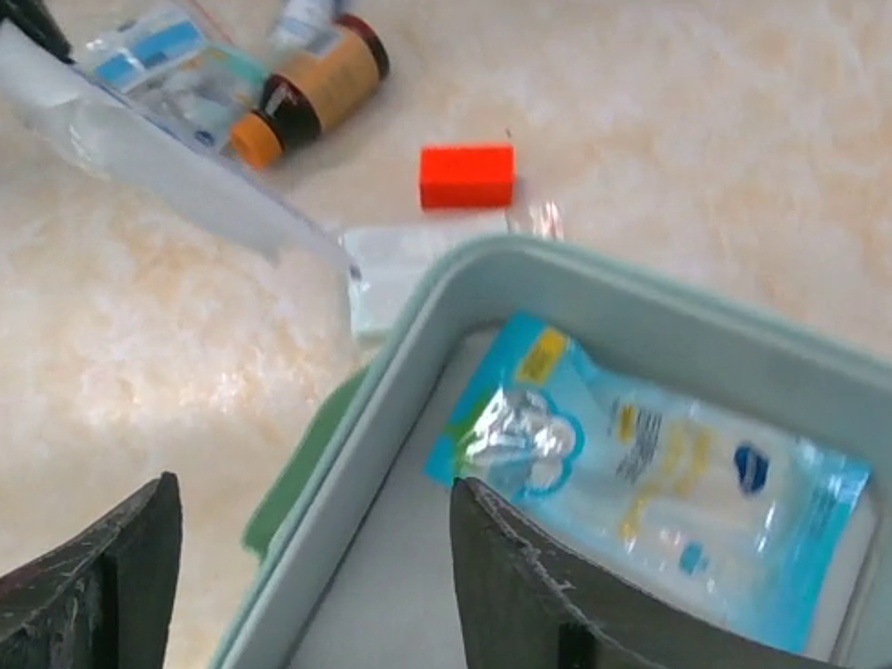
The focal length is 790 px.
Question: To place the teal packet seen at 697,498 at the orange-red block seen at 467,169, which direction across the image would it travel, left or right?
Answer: Left

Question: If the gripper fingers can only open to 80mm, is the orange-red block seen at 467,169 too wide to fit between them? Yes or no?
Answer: No

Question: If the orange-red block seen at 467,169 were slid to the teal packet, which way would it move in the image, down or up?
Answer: Down

